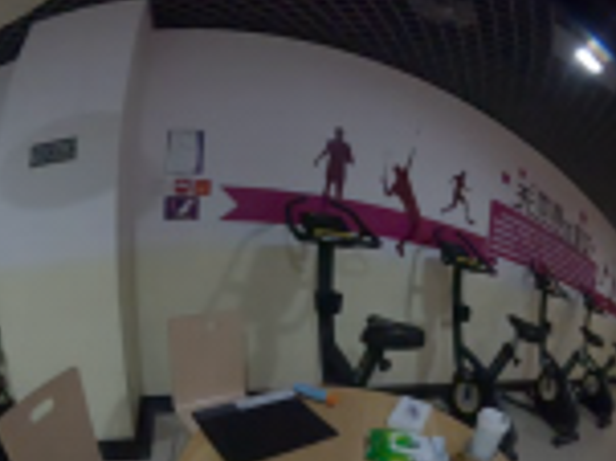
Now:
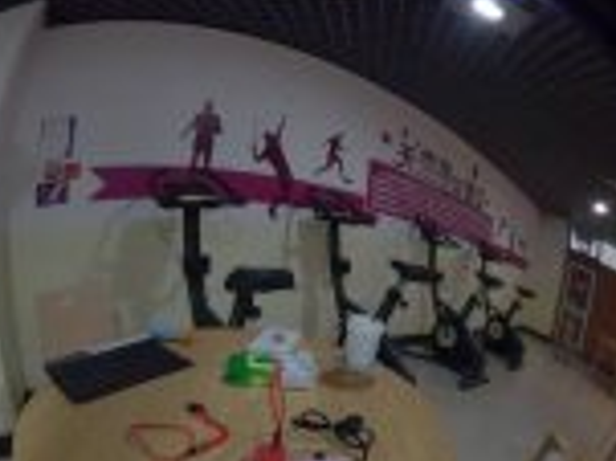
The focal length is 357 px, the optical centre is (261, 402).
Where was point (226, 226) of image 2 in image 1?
[356, 260]
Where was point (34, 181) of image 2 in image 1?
[162, 193]
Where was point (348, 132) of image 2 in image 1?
[472, 170]
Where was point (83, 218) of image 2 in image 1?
[214, 237]
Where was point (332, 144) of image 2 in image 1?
[457, 182]
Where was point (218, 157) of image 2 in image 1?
[349, 188]
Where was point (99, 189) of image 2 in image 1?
[231, 209]
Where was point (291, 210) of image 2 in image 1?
[418, 248]
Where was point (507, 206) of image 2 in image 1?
[610, 252]
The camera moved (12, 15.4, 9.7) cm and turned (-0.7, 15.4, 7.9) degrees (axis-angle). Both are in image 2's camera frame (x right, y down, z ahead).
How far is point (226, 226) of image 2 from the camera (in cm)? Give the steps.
Same point in image 1: (356, 260)
Lens distortion: too large to triangulate
Depth by eye ~ 219.7 cm
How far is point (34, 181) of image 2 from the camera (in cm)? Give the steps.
Same point in image 1: (162, 193)
Lens distortion: too large to triangulate
Depth by eye ~ 141.6 cm
